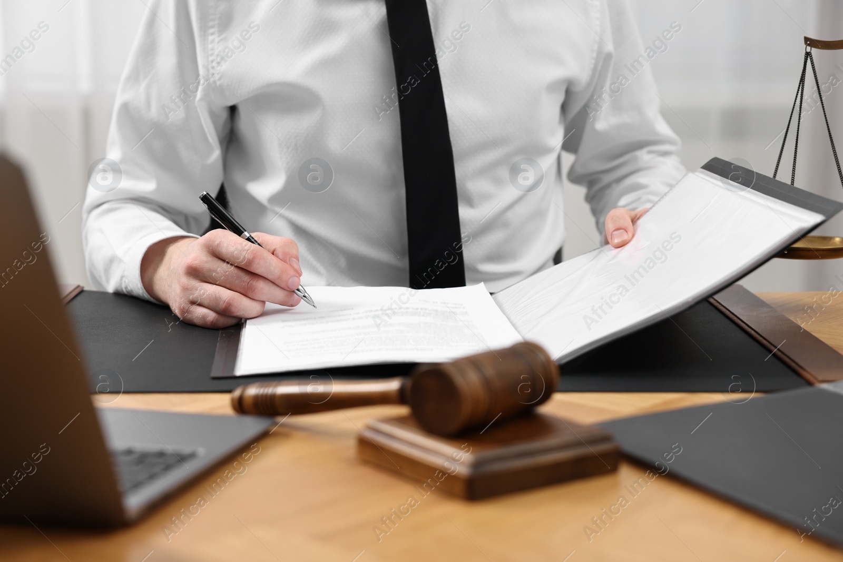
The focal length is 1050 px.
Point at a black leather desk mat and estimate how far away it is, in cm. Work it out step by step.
Location: (613, 366)
Endpoints: (82, 346), (805, 382)
Apparent span = sqrt((805 - 82)^2 + (382 - 346)^2) = 724 px
True span: about 55.5 cm
Distance from the camera = focal length * true span / apparent span = 1050 * 55.5 / 724 = 80.5 cm
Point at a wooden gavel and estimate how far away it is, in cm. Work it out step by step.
Location: (425, 389)
Endpoints: (231, 404), (557, 379)
Apparent span = sqrt((557 - 231)^2 + (404 - 379)^2) = 327 px
True span: about 19.1 cm
Distance from the camera = focal length * true span / apparent span = 1050 * 19.1 / 327 = 61.3 cm
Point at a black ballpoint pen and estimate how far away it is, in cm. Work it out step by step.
Location: (240, 233)
Endpoints: (201, 195), (315, 306)
Apparent span = sqrt((315 - 201)^2 + (306 - 195)^2) = 159 px
True span: about 14.7 cm
Distance from the camera = focal length * true span / apparent span = 1050 * 14.7 / 159 = 97.1 cm
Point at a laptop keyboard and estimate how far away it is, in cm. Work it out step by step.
Location: (146, 464)
Endpoints: (115, 469), (197, 454)
Apparent span = sqrt((197 - 115)^2 + (469 - 454)^2) = 83 px
True span: about 4.7 cm
Distance from the camera = focal length * true span / apparent span = 1050 * 4.7 / 83 = 59.5 cm
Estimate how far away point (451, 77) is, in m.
1.231
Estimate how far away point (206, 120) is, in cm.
119.5
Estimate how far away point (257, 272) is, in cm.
88.5
